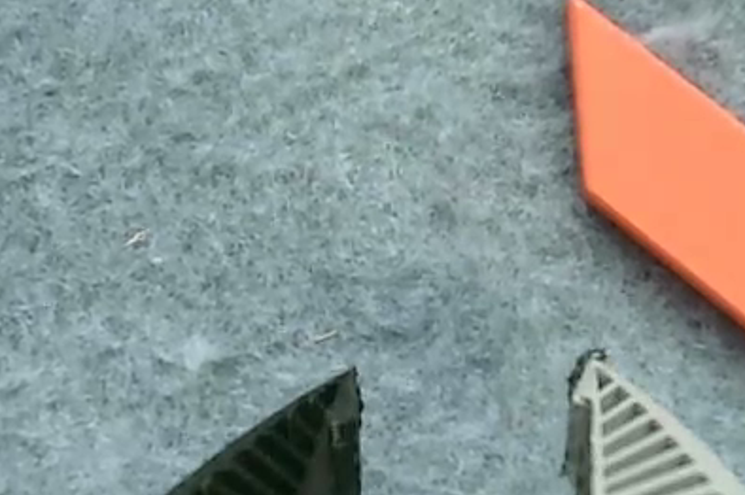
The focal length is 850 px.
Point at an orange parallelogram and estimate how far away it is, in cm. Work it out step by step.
Pixel: (693, 176)
Endpoints: (642, 246), (741, 122)
Size in the image = √((741 - 642)² + (246 - 122)²) = 159 px
True size ≈ 2.6 cm
Depth = focal length × true size / size in the image = 850 × 2.6 / 159 = 13.9 cm
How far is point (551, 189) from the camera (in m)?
0.153
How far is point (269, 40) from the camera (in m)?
0.161
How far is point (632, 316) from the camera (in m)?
0.151
